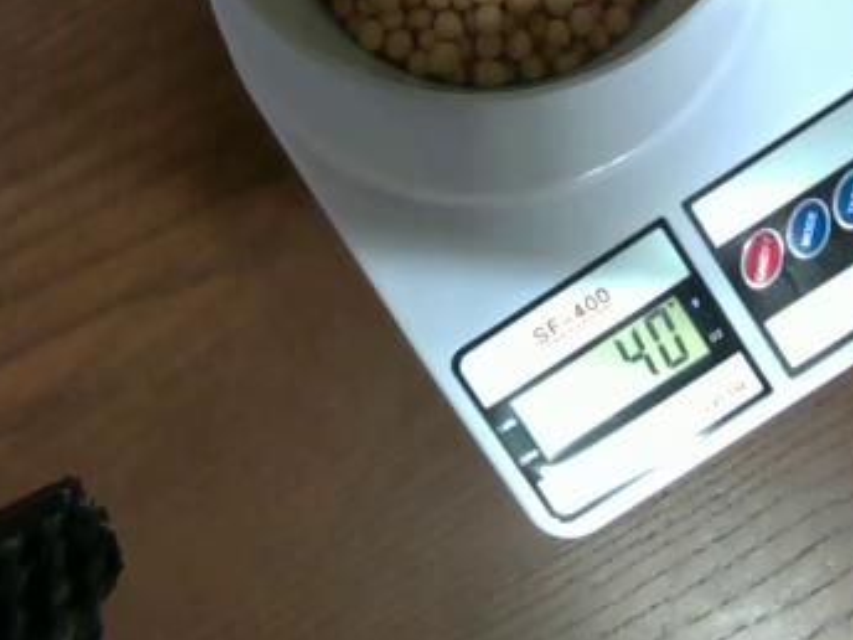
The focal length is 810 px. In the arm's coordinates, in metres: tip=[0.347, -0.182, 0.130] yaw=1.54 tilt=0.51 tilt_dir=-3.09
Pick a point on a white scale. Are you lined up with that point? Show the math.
White scale: at (633, 303)
Where the gripper would land: (514, 412)
Offset right in the image ≈ 0.031 m
Offset up in the image ≈ 0.029 m
Image right, in the arm's axes = (cos(yaw), sin(yaw)) = (cos(1.54), sin(1.54)) = (0.031, 1.000)
Image up, in the arm's axes = (-sin(yaw), cos(yaw)) = (-1.000, 0.031)
Move = offset right × image right + offset up × image up = 0.031 × (0.031, 1.000) + 0.029 × (-1.000, 0.031) = (-0.028, 0.032) m
Goal = tip + move = (0.347, -0.182) + (-0.028, 0.032) = (0.319, -0.150) m
Distance to move = √((-0.028)² + 0.032²) = 0.043 m
Lined up (within 0.02 m)? 0.043 ≥ 0.02, so no
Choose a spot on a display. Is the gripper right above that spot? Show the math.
Display: at (655, 346)
Where the gripper would land: (514, 412)
Offset right in the image ≈ 0.037 m
Offset up in the image ≈ 0.018 m
Image right, in the arm's axes = (cos(yaw), sin(yaw)) = (cos(1.54), sin(1.54)) = (0.031, 1.000)
Image up, in the arm's axes = (-sin(yaw), cos(yaw)) = (-1.000, 0.031)
Move = offset right × image right + offset up × image up = 0.037 × (0.031, 1.000) + 0.018 × (-1.000, 0.031) = (-0.017, 0.038) m
Goal = tip + move = (0.347, -0.182) + (-0.017, 0.038) = (0.330, -0.144) m
Distance to move = √((-0.017)² + 0.038²) = 0.042 m
Lined up (within 0.02 m)? 0.042 ≥ 0.02, so no
